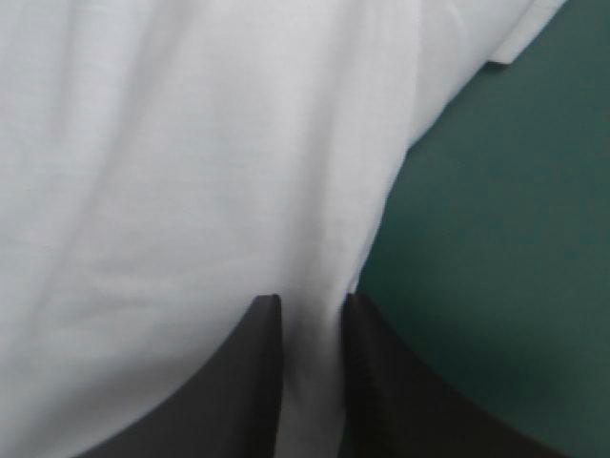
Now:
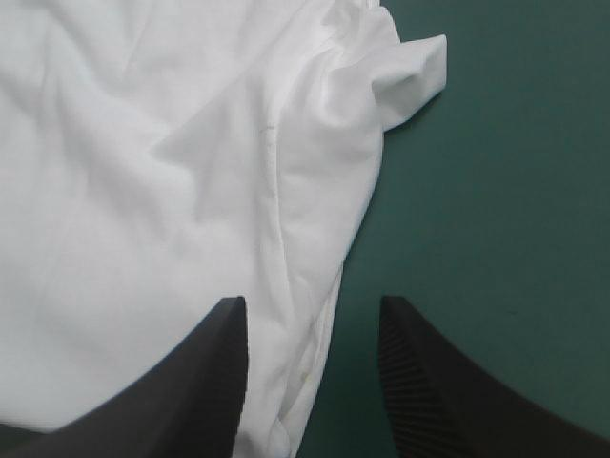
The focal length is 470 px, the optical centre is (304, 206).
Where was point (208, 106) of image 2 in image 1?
out of view
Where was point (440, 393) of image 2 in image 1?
on the gripper
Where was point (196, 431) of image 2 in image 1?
on the gripper
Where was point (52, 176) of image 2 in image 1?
out of view
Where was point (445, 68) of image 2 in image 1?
out of view
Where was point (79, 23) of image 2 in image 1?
out of view
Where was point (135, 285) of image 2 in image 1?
out of view
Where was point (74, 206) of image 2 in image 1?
out of view
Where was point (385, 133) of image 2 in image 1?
out of view
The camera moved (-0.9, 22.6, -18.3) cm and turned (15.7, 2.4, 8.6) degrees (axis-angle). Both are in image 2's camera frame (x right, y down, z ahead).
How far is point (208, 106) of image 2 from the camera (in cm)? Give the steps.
In image 1: out of view, so can't triangulate
Depth by eye ≈ 27.1 cm
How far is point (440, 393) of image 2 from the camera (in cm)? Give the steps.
In image 1: it moves with the camera, so can't triangulate
Depth by eye ≈ 7.6 cm
